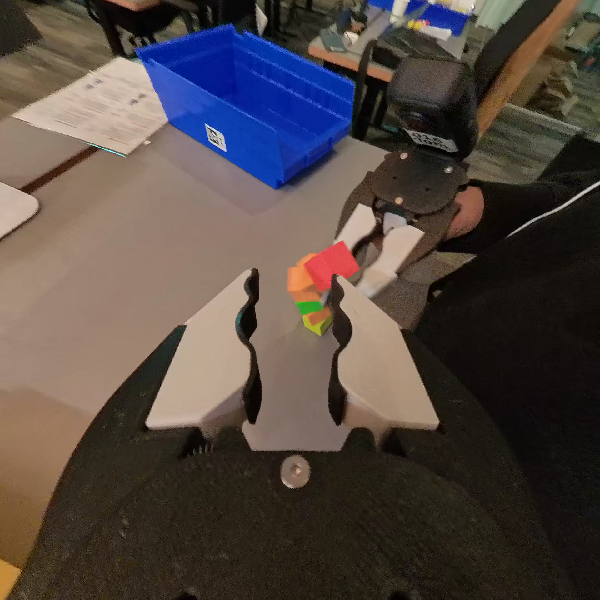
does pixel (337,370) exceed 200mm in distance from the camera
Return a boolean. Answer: false
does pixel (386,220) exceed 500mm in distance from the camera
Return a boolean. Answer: false
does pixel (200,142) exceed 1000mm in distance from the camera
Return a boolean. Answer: false
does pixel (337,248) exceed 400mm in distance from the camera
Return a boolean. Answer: false
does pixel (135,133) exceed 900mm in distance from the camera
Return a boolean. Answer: false
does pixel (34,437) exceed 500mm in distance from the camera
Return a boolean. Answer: false
